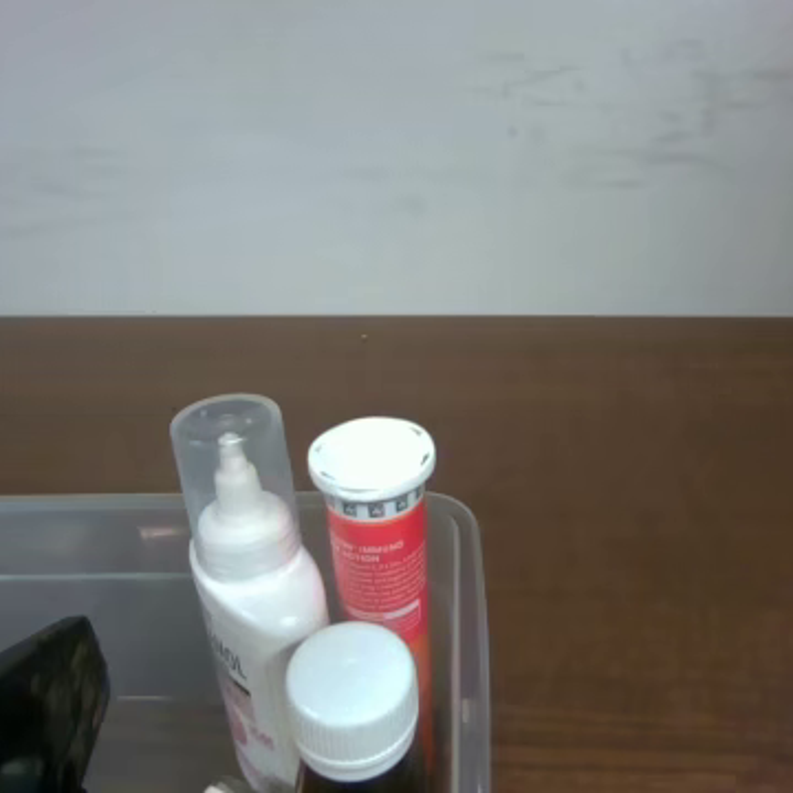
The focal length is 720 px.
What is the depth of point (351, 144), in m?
0.58
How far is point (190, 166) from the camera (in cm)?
59.6
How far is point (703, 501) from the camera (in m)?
0.40
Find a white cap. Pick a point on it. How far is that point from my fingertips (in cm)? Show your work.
Where the fingertips would meet: at (445, 656), depth ≈ 9.5 cm
White cap: at (353, 690), depth ≈ 15.9 cm
Ahead = object depth - fingertip depth = 15.9 - 9.5 = 6.4 cm
Right of the fingertips ≈ -2.1 cm
Down from the fingertips ≈ 3.1 cm
Total distance = sqrt(ahead^2 + right^2 + down^2) = sqrt(6.4^2 + (-2.1)^2 + 3.1^2) = 7.4 cm
